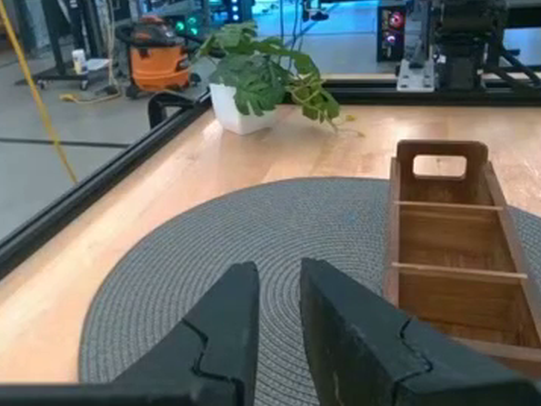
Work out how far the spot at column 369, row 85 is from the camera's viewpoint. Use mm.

743mm.

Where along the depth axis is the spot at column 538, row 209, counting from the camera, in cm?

42.7cm.

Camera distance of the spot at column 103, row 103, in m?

3.413m.

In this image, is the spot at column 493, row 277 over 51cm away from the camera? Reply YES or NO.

NO.

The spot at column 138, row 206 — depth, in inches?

18.8in.

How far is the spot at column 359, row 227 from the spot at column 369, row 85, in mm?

386mm.

